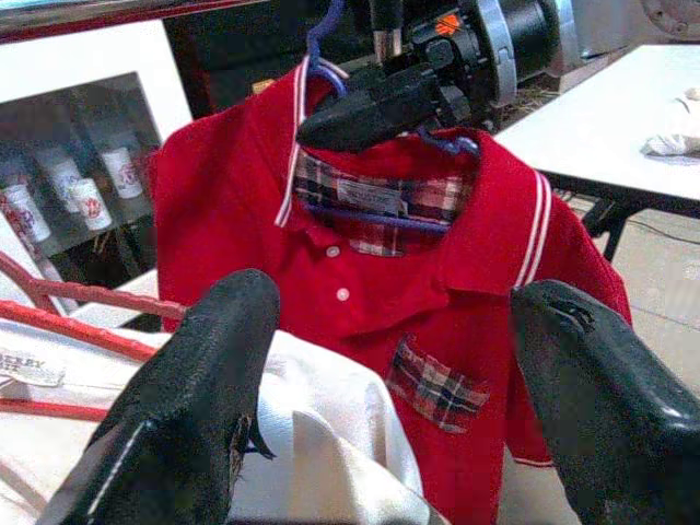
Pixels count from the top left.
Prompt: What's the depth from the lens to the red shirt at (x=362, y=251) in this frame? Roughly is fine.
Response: Roughly 36cm from the viewpoint.

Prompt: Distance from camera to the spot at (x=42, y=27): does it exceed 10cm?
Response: yep

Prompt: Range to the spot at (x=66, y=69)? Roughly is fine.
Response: Maybe 61cm.

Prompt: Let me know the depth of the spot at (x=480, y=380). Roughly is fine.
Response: The spot at (x=480, y=380) sits about 36cm away.

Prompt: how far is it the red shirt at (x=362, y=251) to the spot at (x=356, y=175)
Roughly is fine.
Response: I get 6cm.

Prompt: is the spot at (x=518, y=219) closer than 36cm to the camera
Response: yep

